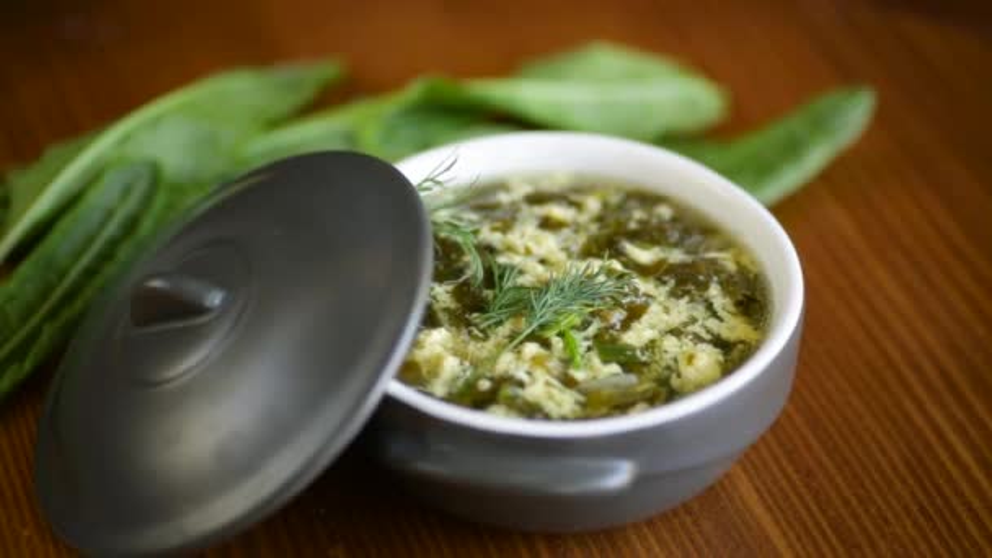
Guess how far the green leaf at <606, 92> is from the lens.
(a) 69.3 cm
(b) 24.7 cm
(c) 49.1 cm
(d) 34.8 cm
(a)

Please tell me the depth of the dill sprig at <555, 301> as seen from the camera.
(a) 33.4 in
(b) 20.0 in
(b)

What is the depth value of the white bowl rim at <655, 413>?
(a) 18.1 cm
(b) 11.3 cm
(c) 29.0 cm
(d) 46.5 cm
(d)

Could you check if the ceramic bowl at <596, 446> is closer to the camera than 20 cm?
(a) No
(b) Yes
(a)

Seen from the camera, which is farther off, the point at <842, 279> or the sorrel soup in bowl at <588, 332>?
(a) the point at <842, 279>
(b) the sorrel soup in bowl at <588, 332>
(a)

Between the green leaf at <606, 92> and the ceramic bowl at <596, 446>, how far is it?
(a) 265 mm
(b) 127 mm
(a)

